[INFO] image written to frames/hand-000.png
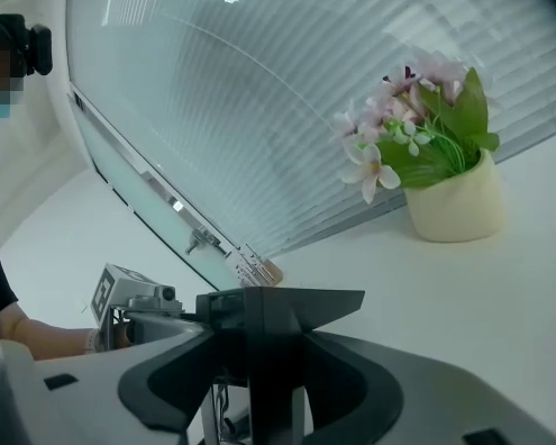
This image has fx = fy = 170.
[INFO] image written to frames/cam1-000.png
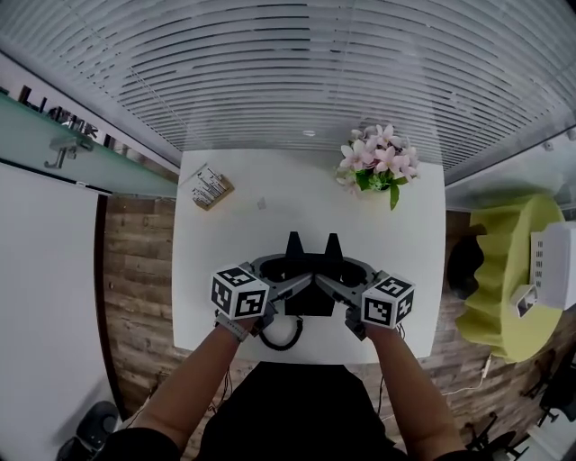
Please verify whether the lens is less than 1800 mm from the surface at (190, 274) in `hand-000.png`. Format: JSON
{"answer": true}

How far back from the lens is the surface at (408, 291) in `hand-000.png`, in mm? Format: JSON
{"answer_mm": 172}

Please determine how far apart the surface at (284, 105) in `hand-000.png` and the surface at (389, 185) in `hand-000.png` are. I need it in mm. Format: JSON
{"answer_mm": 259}

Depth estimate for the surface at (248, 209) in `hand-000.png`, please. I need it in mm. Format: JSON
{"answer_mm": 541}

